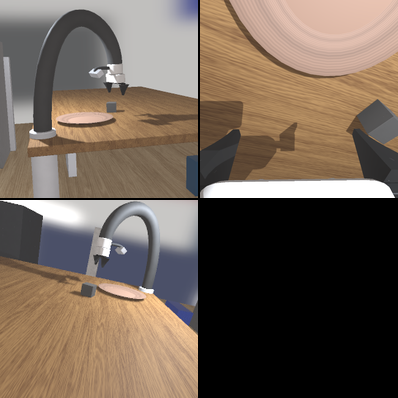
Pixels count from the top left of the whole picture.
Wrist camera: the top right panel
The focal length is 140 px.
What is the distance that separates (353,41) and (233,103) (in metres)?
0.206

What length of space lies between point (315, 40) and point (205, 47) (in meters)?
0.142

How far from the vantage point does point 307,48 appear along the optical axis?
0.175m

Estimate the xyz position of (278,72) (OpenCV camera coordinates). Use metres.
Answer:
(-0.031, -0.039, 0.203)

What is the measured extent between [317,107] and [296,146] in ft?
0.386

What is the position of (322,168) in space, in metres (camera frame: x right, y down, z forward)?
(0.063, 0.186, 0.362)

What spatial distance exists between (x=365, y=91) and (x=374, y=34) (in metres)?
0.091

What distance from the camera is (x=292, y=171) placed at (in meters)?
0.363

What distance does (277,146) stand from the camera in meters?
0.301

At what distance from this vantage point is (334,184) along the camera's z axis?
0.194 feet

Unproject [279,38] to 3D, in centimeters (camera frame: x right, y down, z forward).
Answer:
(-2.3, -7.4, 16.5)

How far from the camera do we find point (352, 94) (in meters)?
0.231

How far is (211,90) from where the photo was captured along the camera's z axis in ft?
0.704

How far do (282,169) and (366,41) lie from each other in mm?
339

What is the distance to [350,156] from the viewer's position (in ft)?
1.105

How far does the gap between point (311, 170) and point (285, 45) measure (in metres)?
0.326

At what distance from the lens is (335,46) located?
0.177 metres

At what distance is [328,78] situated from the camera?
212 millimetres
